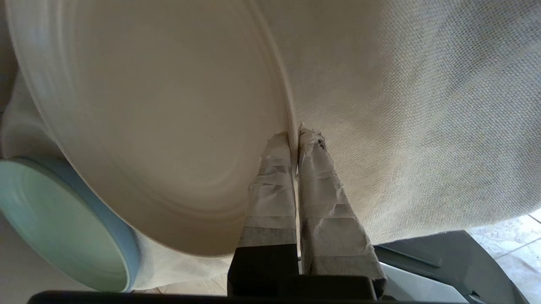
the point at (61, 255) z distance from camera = 0.359 m
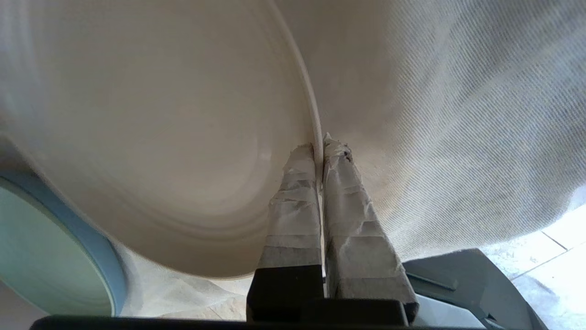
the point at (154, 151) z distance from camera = 0.201 m
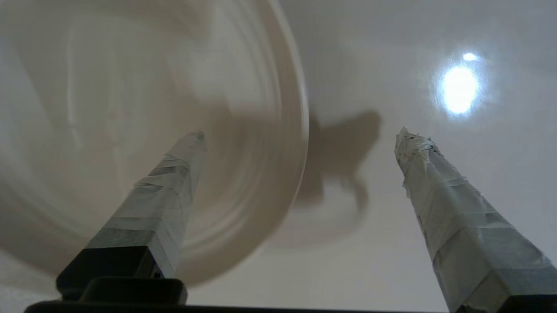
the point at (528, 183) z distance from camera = 0.135 m
